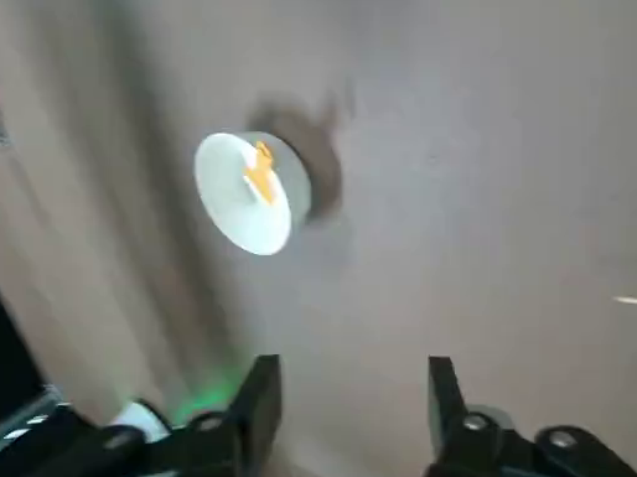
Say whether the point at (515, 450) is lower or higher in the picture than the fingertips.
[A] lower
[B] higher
[A] lower
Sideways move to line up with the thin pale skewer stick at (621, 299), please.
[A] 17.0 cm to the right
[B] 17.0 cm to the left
[A] 17.0 cm to the right
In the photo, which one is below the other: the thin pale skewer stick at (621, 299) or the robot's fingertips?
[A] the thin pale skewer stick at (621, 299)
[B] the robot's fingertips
[B] the robot's fingertips
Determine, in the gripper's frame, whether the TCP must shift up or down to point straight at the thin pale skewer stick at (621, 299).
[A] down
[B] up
[A] down
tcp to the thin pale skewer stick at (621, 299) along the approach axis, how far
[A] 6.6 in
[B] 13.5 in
[A] 6.6 in
